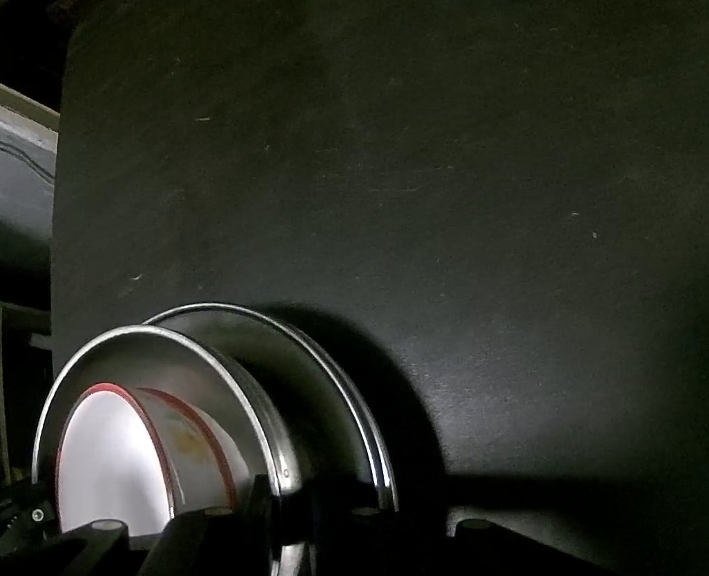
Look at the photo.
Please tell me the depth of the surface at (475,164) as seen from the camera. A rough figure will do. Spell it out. Twenty centimetres.
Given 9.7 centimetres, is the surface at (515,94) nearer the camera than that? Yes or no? No.
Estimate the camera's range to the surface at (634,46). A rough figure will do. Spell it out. Eighteen centimetres.
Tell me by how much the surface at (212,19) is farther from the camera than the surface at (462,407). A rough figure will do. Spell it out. Twelve centimetres.
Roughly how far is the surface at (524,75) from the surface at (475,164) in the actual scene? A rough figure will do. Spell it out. Five centimetres.
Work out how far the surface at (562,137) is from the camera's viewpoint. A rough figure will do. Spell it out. Nineteen centimetres.
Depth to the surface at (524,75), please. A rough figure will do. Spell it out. Twenty centimetres.
